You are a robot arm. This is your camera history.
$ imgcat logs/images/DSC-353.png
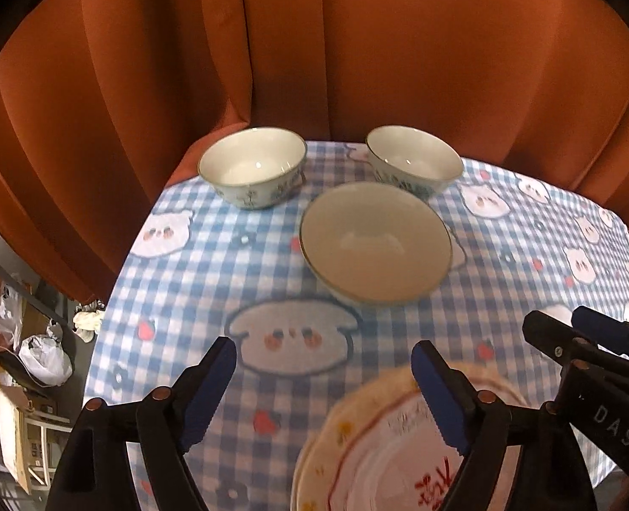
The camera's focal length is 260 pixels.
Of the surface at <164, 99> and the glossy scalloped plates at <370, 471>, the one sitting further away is the surface at <164, 99>.
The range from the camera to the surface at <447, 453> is 13.8 cm.
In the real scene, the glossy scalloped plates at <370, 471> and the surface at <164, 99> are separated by 52.8 cm, point to point.
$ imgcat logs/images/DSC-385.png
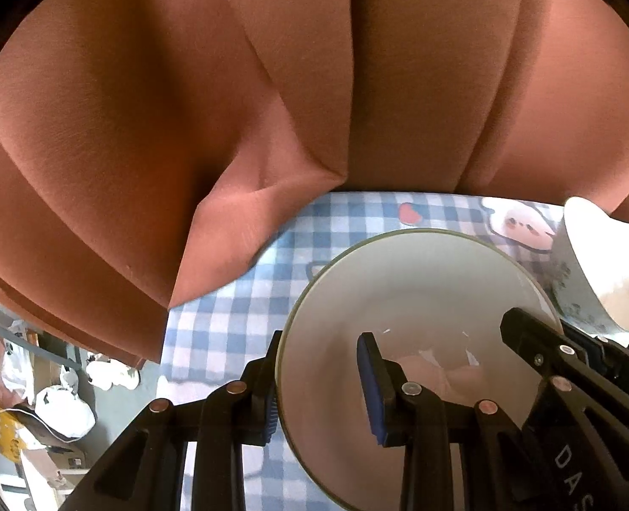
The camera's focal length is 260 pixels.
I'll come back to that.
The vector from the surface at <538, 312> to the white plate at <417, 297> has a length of 6.5 cm.
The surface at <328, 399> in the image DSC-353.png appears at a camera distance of 19.5 cm.
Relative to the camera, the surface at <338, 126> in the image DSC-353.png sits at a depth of 39.2 cm.
